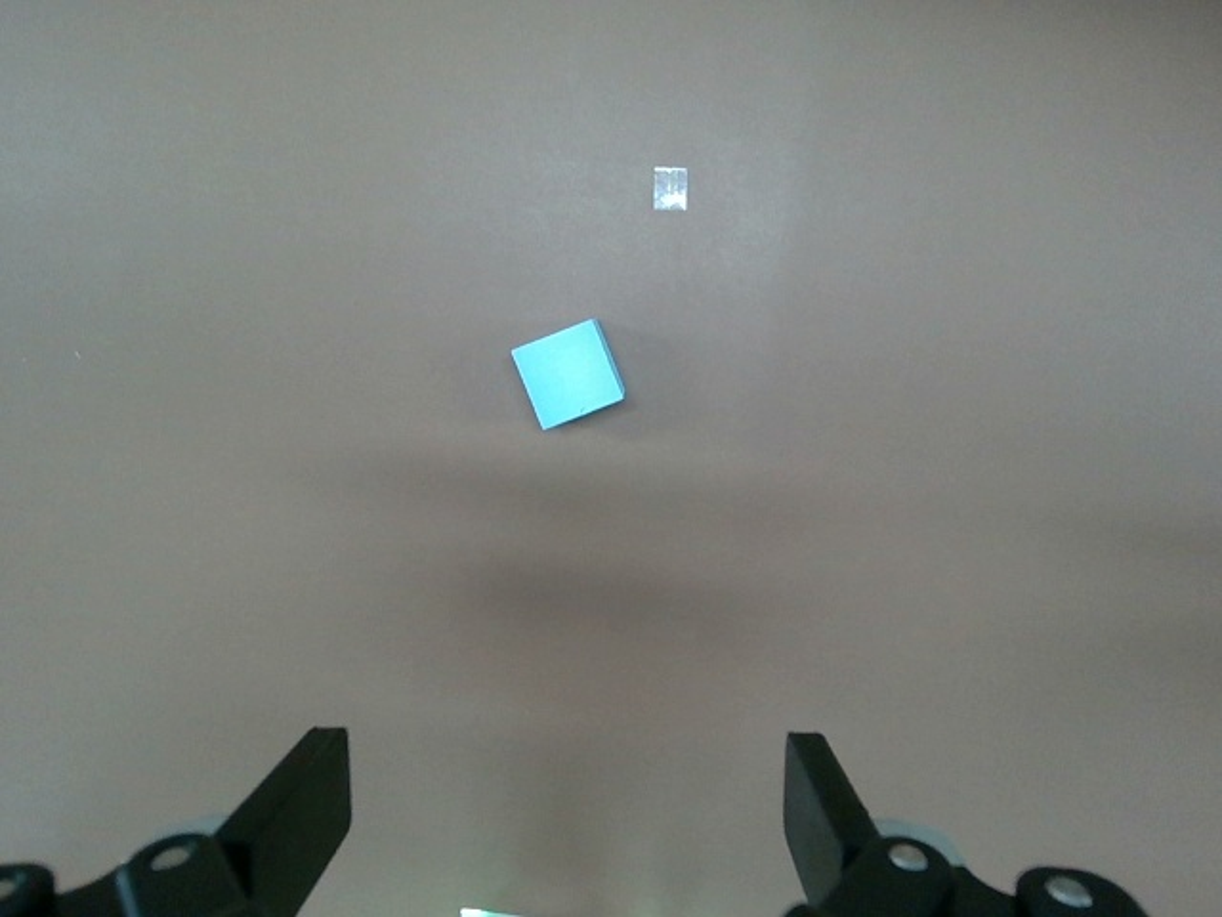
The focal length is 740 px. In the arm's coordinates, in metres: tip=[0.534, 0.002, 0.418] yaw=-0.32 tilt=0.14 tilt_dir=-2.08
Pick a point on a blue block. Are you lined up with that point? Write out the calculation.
Blue block: pixel (569, 377)
Spot straight below the gripper: (617, 425)
Offset right in the image ≈ -0.031 m
Offset up in the image ≈ 0.043 m
Image right, in the arm's axes = (cos(yaw), sin(yaw)) = (cos(-0.32), sin(-0.32)) = (0.949, -0.315)
Image up, in the arm's axes = (-sin(yaw), cos(yaw)) = (0.315, 0.949)
Move = offset right × image right + offset up × image up = -0.031 × (0.949, -0.315) + 0.043 × (0.315, 0.949) = (-0.016, 0.051) m
Goal = tip + move = (0.534, 0.002) + (-0.016, 0.051) = (0.518, 0.053) m
Length of the move = √((-0.016)² + 0.051²) = 0.053 m
Lined up (within 0.02 m)? 0.053 ≥ 0.02, so no
